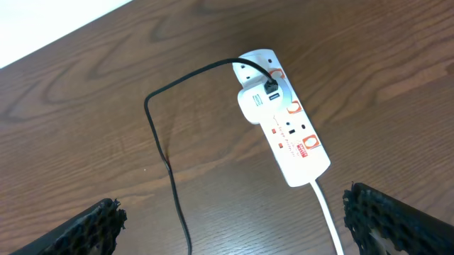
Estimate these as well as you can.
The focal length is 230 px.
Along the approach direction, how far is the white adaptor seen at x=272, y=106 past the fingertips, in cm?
It's 21.3 cm.
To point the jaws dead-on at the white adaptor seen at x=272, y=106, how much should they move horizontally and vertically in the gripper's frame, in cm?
The gripper should go 6.0 cm to the right and 3.0 cm down.
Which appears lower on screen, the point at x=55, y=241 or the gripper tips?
In the picture, the point at x=55, y=241 appears lower than the gripper tips.
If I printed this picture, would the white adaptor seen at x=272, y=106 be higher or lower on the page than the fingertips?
The white adaptor seen at x=272, y=106 is higher in the picture.
